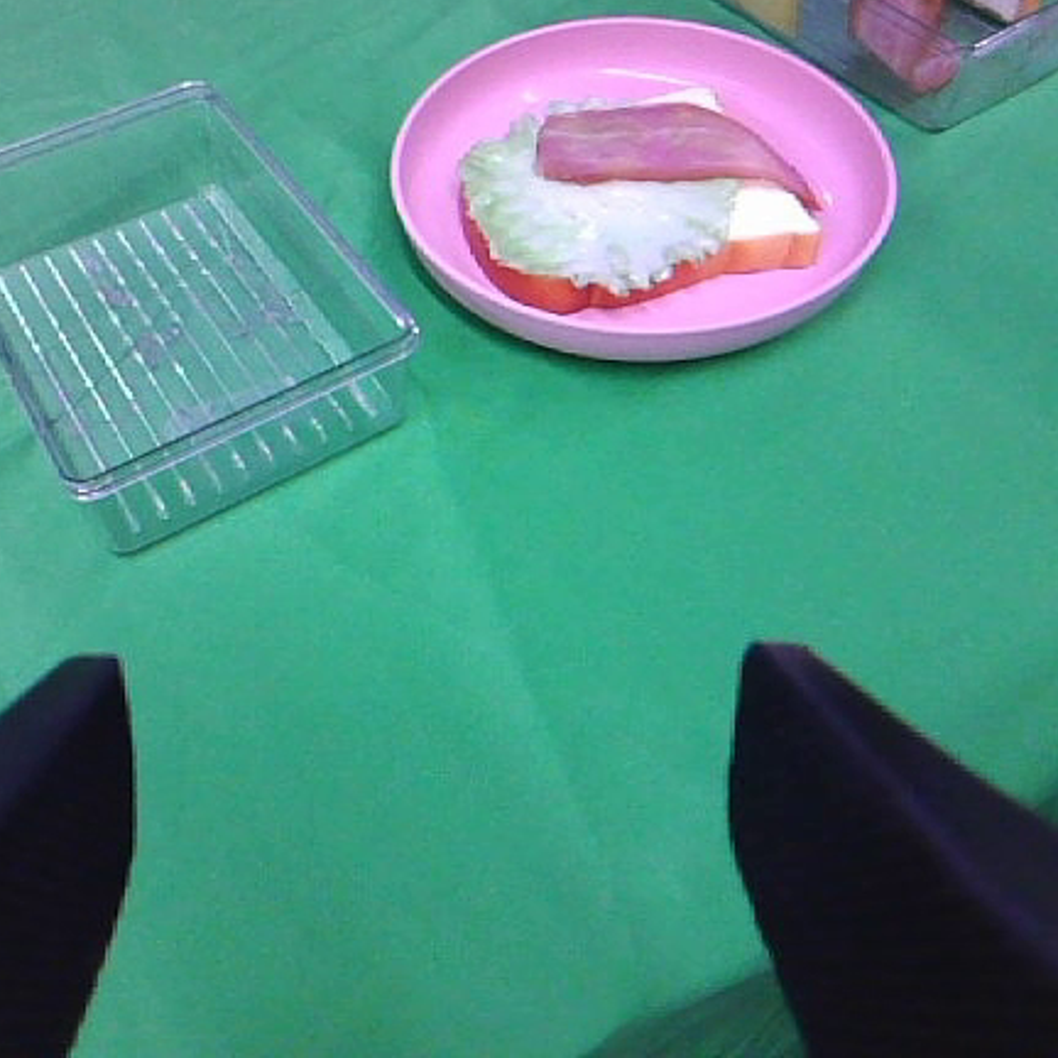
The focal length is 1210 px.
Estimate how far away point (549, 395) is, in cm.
47.2
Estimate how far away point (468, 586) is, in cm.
41.7
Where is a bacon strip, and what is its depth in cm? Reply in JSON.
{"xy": [652, 140], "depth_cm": 52.0}
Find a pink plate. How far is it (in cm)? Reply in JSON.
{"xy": [799, 108], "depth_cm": 55.0}
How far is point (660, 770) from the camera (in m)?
0.372
